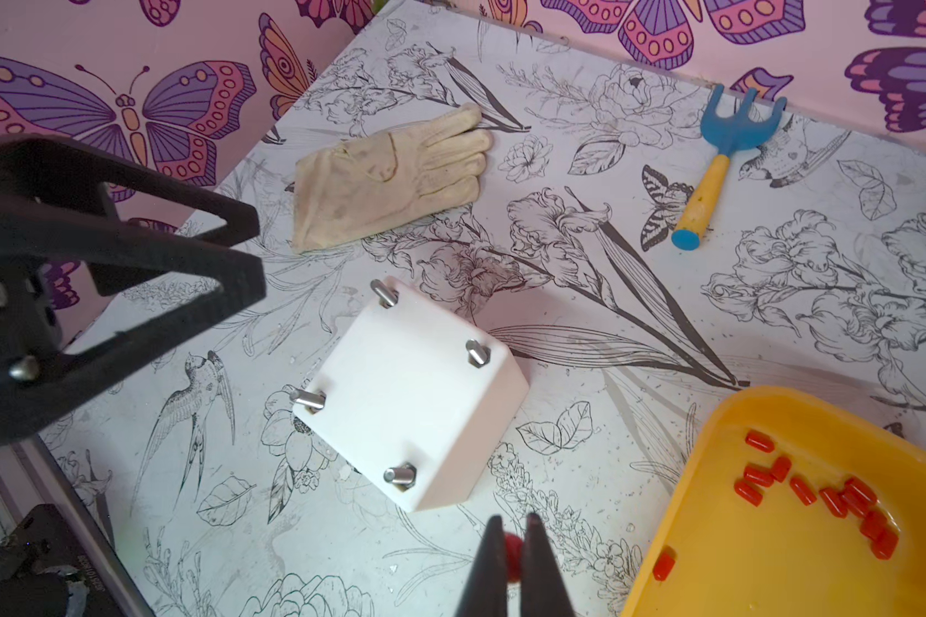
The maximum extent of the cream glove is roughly 24 cm.
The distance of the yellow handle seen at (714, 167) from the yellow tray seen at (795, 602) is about 34 cm.
